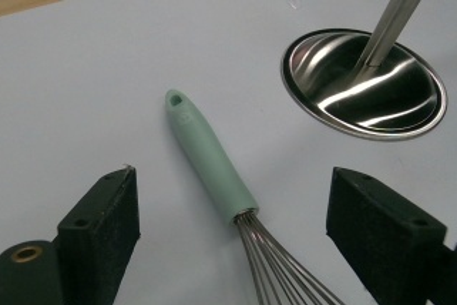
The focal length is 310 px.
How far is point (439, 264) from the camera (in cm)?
6.7
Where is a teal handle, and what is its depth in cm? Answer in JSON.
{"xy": [200, 143], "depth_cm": 20.7}
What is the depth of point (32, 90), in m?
0.26
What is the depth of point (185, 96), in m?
0.24
